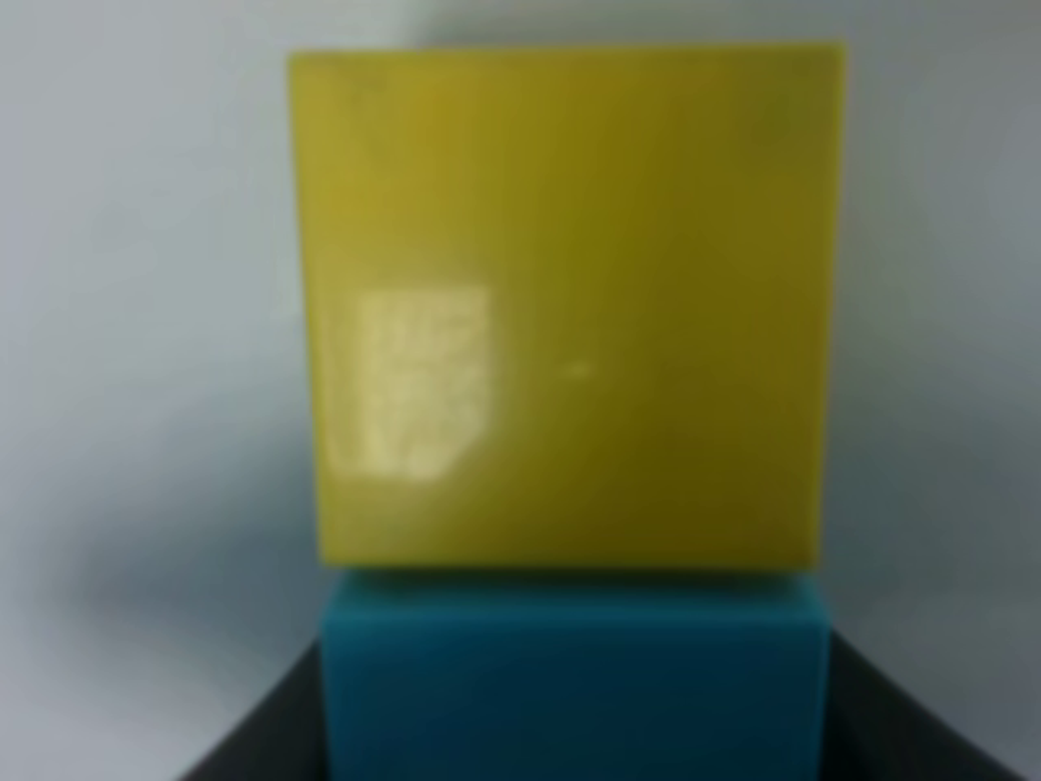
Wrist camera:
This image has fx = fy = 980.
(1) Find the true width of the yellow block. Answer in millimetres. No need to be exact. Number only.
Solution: 43
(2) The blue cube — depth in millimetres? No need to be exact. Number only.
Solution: 85
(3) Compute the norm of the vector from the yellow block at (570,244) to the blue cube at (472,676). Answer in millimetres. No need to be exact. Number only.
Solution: 38
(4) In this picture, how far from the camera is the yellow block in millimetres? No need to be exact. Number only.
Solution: 81
